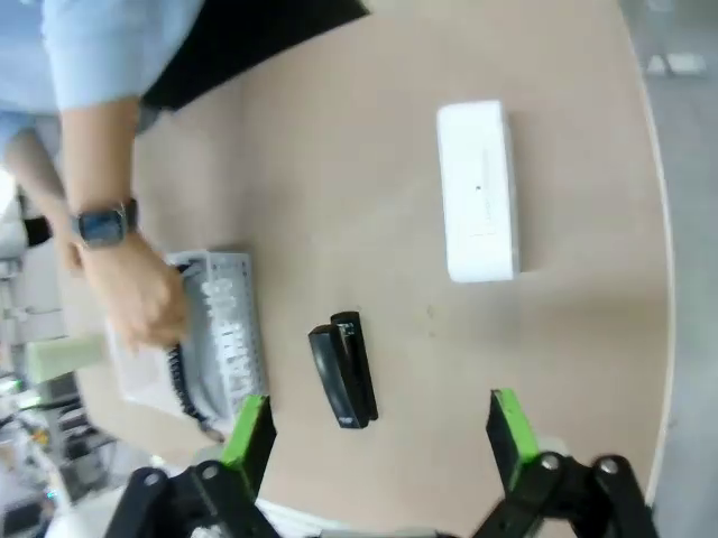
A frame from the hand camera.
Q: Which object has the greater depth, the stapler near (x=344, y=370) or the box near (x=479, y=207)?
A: the stapler
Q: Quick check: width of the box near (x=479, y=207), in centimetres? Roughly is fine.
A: 5 centimetres
